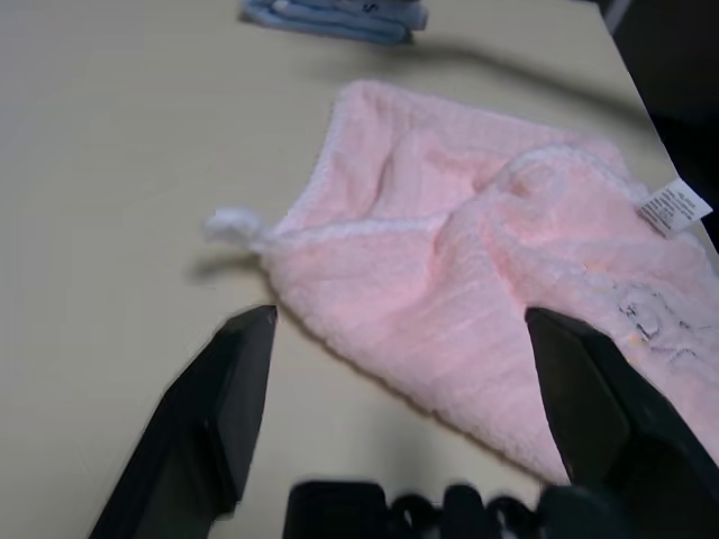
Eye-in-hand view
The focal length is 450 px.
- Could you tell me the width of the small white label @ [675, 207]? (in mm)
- I'd estimate 30 mm.
